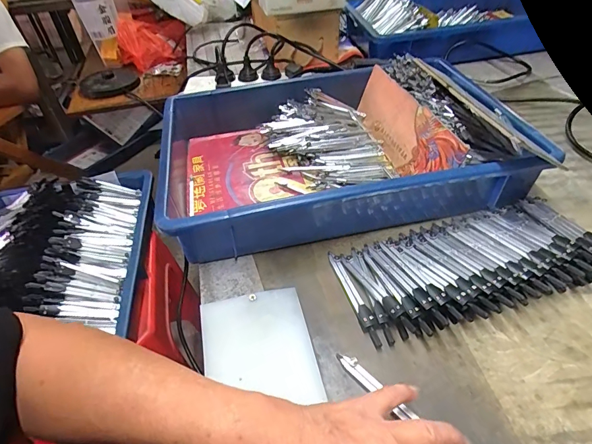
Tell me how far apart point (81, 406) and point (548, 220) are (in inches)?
17.58

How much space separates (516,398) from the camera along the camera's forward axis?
0.973ft

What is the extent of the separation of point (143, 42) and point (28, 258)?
673 millimetres

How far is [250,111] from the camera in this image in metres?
0.603

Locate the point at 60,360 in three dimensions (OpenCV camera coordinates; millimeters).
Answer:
(-151, 89, 243)

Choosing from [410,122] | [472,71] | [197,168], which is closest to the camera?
[410,122]

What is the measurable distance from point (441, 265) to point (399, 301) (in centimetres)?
5.8

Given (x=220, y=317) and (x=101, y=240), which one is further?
(x=101, y=240)

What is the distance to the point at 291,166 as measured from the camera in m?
0.514

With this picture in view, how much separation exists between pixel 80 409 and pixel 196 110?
43.7 cm

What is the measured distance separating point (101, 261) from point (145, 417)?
379 millimetres

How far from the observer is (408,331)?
333mm

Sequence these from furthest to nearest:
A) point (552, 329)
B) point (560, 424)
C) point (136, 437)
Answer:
point (552, 329) → point (560, 424) → point (136, 437)

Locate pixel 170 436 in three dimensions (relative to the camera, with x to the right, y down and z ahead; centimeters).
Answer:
(-7.4, 12.7, 22.4)

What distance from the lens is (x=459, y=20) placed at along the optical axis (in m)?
0.682

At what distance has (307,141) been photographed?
0.518 meters

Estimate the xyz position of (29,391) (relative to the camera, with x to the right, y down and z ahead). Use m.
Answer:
(-0.165, 0.105, 0.234)

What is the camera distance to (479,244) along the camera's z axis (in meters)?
0.382

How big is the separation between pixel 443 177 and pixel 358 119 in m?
0.224

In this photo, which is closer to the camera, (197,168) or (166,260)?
(197,168)

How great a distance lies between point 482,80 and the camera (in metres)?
0.641

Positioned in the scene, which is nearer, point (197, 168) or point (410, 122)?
point (410, 122)

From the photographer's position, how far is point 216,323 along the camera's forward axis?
0.354m
